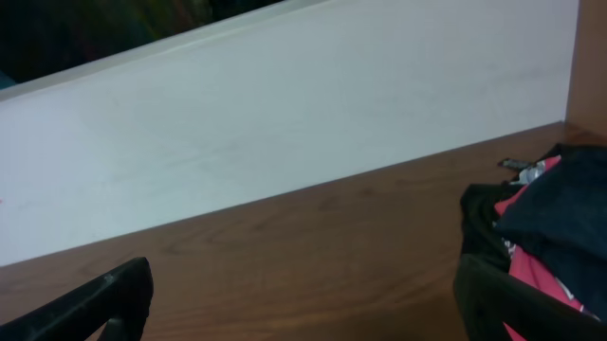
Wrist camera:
the navy garment seen at (553, 222) depth - 36 centimetres
the navy garment seen at (553, 222) left-right offset - Right: 29 centimetres
